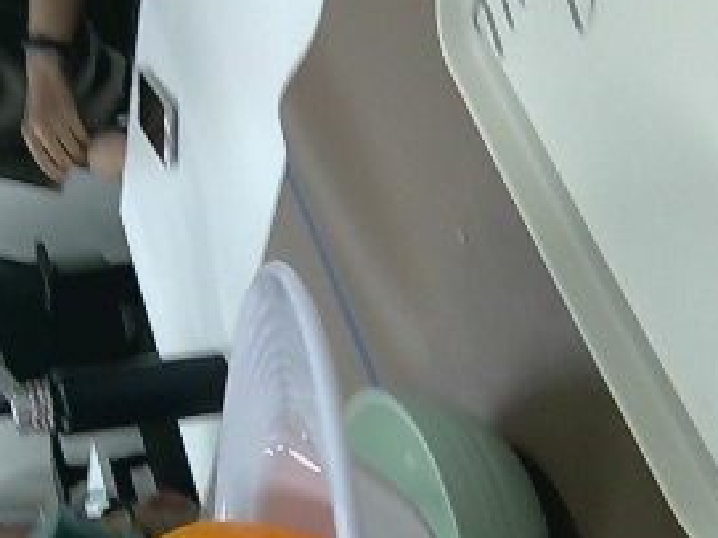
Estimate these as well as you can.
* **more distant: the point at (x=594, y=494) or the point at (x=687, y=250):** the point at (x=594, y=494)
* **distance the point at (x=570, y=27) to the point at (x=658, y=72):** 51 millimeters
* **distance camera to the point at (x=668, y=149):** 374 millimeters
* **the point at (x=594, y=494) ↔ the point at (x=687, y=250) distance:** 104 millimeters
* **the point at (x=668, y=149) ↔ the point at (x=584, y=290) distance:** 61 millimeters
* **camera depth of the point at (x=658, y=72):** 377 millimeters
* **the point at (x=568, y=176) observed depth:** 425 millimeters
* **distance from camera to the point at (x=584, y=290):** 415 millimeters
